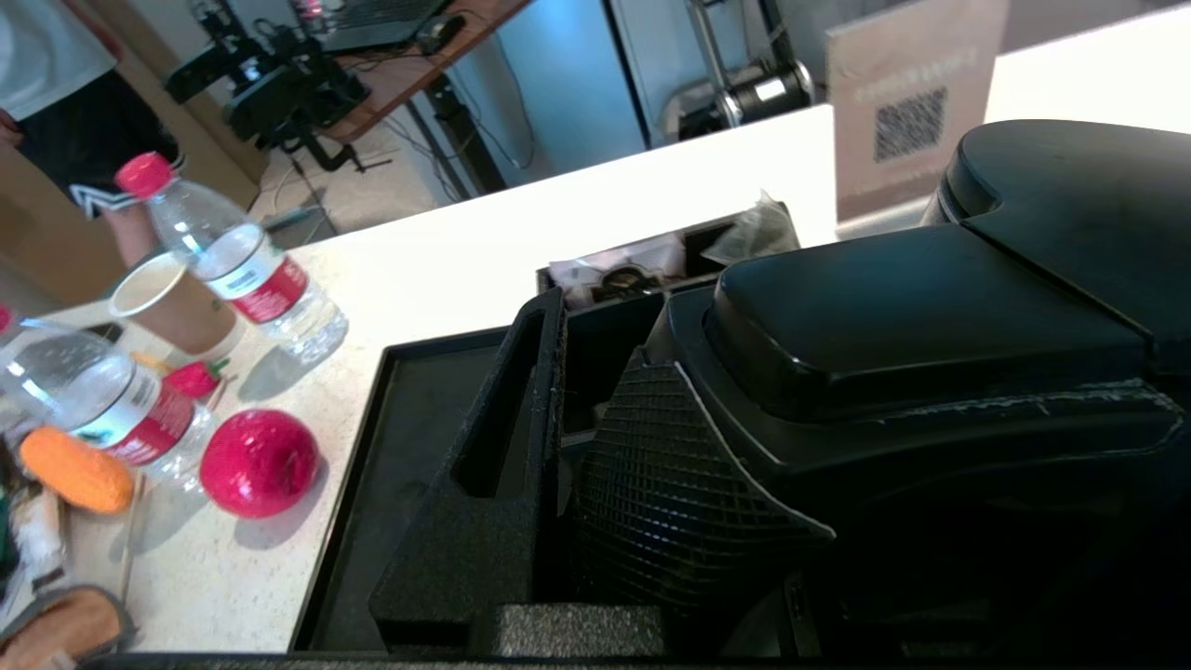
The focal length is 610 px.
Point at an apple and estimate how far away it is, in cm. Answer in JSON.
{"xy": [259, 461], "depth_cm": 42.6}
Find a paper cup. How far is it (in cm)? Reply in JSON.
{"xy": [172, 302], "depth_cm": 56.4}
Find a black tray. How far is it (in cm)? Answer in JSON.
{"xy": [410, 446], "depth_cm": 46.8}
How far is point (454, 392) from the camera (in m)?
0.490
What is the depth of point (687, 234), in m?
0.397
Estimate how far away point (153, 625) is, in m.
0.440
